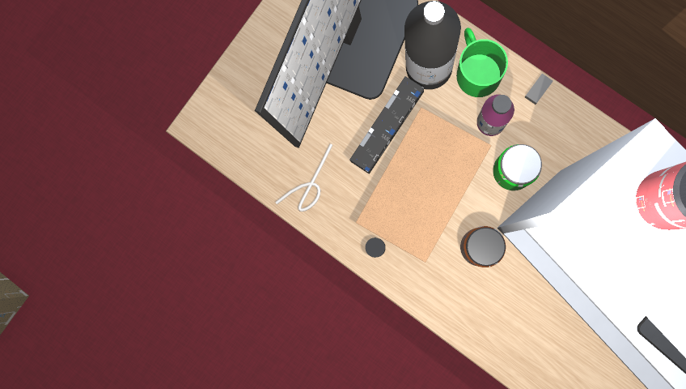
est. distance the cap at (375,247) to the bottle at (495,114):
32 cm
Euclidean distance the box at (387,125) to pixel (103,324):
120 cm
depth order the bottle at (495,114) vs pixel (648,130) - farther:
the bottle at (495,114)
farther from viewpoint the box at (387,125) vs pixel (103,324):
pixel (103,324)
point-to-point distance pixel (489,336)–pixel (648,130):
60 cm
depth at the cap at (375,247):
129 cm
